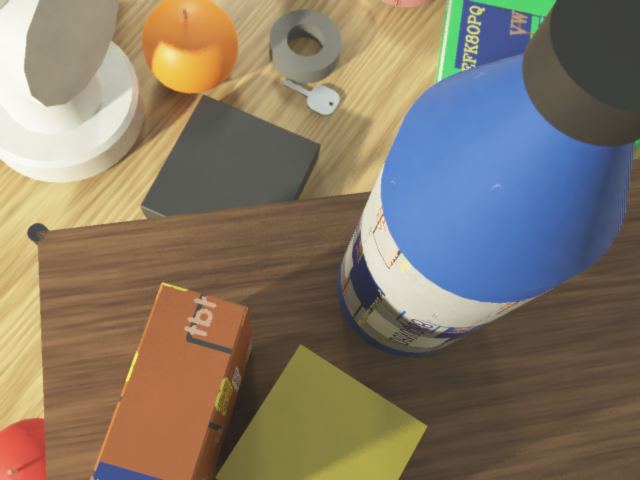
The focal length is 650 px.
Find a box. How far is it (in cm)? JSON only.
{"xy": [229, 164], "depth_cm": 49.8}
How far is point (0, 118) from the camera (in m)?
0.49
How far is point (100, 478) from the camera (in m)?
0.18
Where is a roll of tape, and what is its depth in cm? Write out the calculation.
Location: (309, 29)
Edge pixels: (305, 9), (305, 83)
Span in the image = 83 − 9 = 74 px
Real span ≈ 6.5 cm
Distance from the camera = focal length × real span / span in the image = 650 × 6.5 / 74 = 57.1 cm
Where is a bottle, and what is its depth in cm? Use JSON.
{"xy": [499, 183], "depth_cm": 14.3}
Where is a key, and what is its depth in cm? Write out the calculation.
Location: (317, 98)
Edge pixels: (282, 80), (336, 107)
Span in the image = √((336 − 282)² + (107 − 80)²) = 60 px
Real span ≈ 5.2 cm
Distance from the camera = focal length × real span / span in the image = 650 × 5.2 / 60 = 56.3 cm
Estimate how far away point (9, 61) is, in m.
0.36
